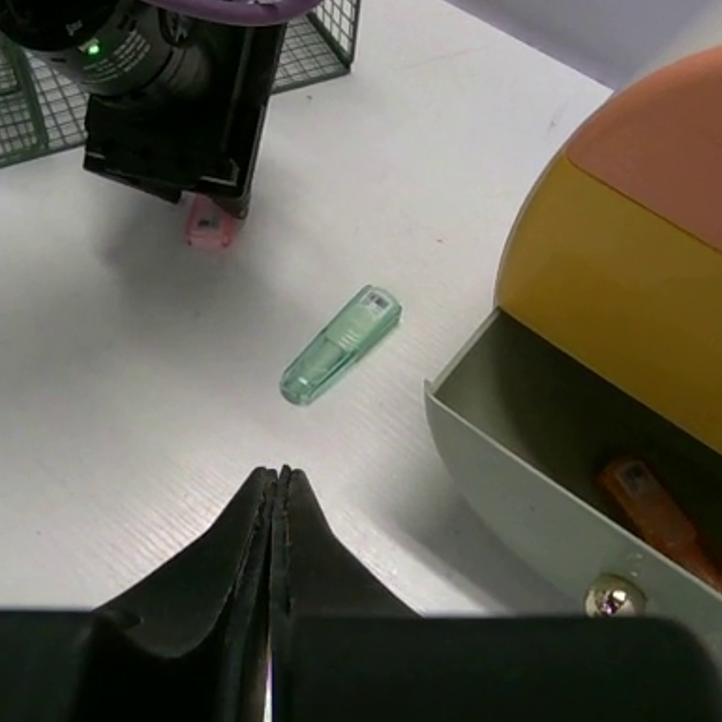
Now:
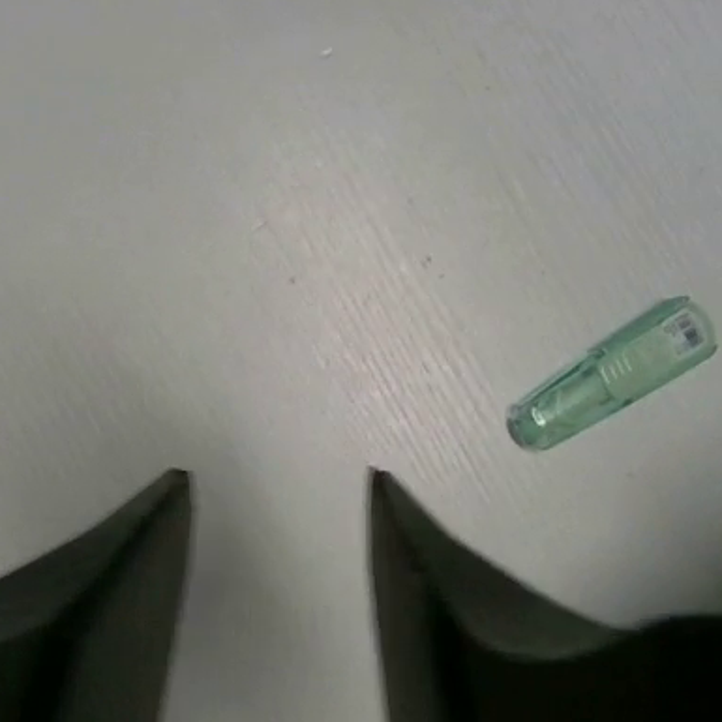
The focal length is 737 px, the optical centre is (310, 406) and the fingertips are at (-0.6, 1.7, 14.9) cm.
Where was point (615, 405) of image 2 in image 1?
[348, 357]
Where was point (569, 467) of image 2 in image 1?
[335, 412]
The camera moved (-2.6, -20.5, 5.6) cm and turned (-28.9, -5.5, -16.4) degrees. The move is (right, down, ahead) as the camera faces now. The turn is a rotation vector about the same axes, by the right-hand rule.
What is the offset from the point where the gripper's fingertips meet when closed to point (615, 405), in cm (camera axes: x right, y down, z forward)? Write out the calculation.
Same point in image 1: (348, 357)
Lens distortion: small
Corrected for the turn = (348, 357) rotated by (28.9, 5.5, 16.4) degrees = (509, -36)
Disparity in y = -36 − 405 = -441 px
Pixels from centre = -36 − 406 = -442 px
Depth = (focal length × move down − pixels from centre × move ahead) / disparity = (737 × (-20.5) − (-442) × 5.6) / (-441) = (-15108.5 − (-2475.2)) / (-441) = -12633.3 / (-441) = 28.6 cm
Right of the camera = (x − centre x) × depth / focal length = (615 − 310) × 28.6 / 737 = 11.8 cm
Down from the camera = (y − centre y) × depth / focal length = (405 − 406) × 28.6 / 737 = 0.0 cm
Offset = (right, down, depth) − fingertips = (11.8, 0.0, 28.6) − (-0.6, 1.7, 14.9) = (12.4, -1.7, 13.7) cm
Between the fingers? no
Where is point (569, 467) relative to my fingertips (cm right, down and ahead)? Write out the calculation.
Same point in image 1: (335, 412)
Lens distortion: small
Corrected for the turn = (335, 412) rotated by (28.9, 5.5, 16.4) degrees = (471, 31)
Disparity in y = 31 − 467 = -436 px
Pixels from centre = 31 − 406 = -375 px
Depth = (focal length × move down − pixels from centre × move ahead) / disparity = (737 × (-20.5) − (-375) × 5.6) / (-436) = (-15108.5 − (-2100)) / (-436) = -13008.5 / (-436) = 29.8 cm
Right of the camera = (x − centre x) × depth / focal length = (569 − 310) × 29.8 / 737 = 10.5 cm
Down from the camera = (y − centre y) × depth / focal length = (467 − 406) × 29.8 / 737 = 2.5 cm
Offset = (right, down, depth) − fingertips = (10.5, 2.5, 29.8) − (-0.6, 1.7, 14.9) = (11.1, 0.8, 14.9) cm
Between the fingers? no
